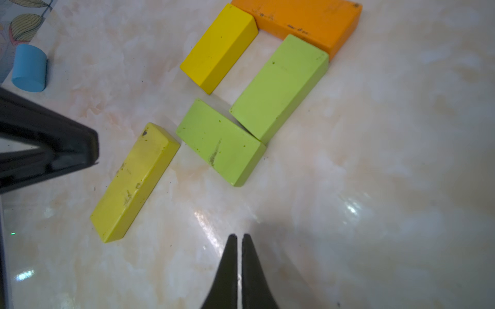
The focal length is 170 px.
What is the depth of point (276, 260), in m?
0.099
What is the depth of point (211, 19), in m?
0.158
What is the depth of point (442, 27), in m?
0.094
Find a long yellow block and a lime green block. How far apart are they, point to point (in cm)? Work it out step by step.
Long yellow block: at (153, 150), depth ≈ 13.1 cm
Lime green block: at (225, 146), depth ≈ 10.9 cm
Offset in the image plane ≈ 5.7 cm
Depth offset = 13.1 - 10.9 = 2.2 cm
Distance = √(offset in the image plane² + depth offset²) = √(5.7² + 2.2²) = 6.1 cm
